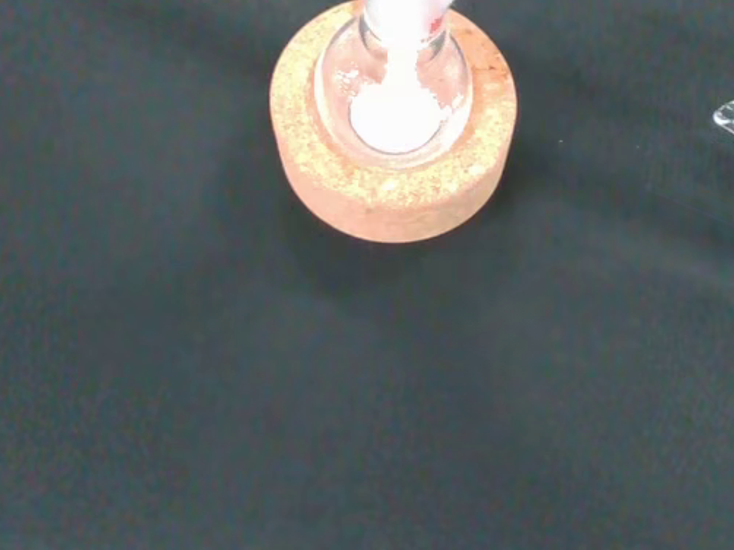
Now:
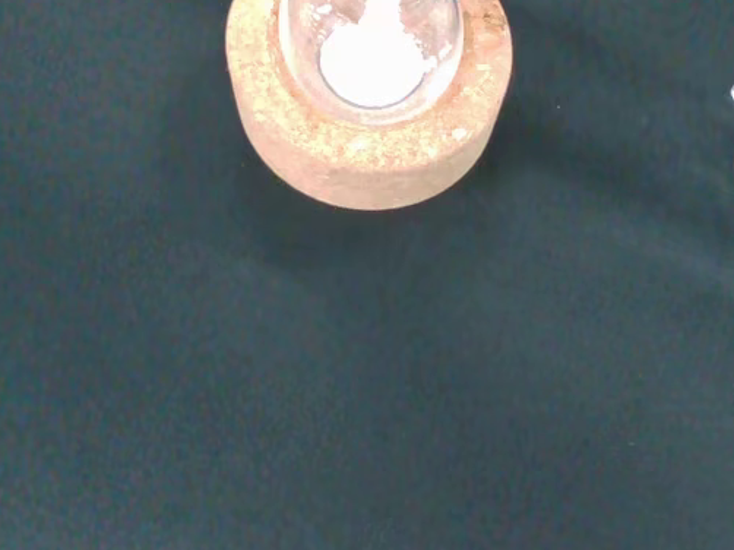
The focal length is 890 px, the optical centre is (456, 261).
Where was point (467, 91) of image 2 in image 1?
[479, 133]
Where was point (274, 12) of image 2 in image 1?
[309, 79]
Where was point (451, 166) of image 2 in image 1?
[470, 198]
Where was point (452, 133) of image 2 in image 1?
[469, 170]
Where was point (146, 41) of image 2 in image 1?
[199, 112]
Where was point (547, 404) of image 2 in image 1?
[569, 402]
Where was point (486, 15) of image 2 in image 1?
[491, 67]
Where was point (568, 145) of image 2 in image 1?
[572, 174]
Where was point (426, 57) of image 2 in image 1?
[442, 107]
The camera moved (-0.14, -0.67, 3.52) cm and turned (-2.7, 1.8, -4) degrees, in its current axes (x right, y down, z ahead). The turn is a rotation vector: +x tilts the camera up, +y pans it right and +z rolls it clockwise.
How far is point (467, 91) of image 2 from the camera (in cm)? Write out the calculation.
In image 1: (479, 133)
Lens distortion: small
Without the rotation = (479, 133) rotated by (2.7, -1.8, 4) degrees = (462, 91)
Parallax in x = 462 − 467 = -5 px, too small to triangulate
Depth by eye ≈ 24.7 cm
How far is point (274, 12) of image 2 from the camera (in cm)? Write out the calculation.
In image 1: (309, 79)
Lens distortion: small
Without the rotation = (309, 79) rotated by (2.7, -1.8, 4) degrees = (293, 23)
Parallax in x = 293 − 274 = 19 px
Pixels from centre = 293 − 456 = -163 px
Depth = (focal length × move right − pixels from centre × move ahead) ÷ parallax = (890 × (-0.14) − (-163) × 3.52) ÷ 19 = (-124.6 − (-573.76)) ÷ 19 = 449.16 ÷ 19 = 23.6 cm
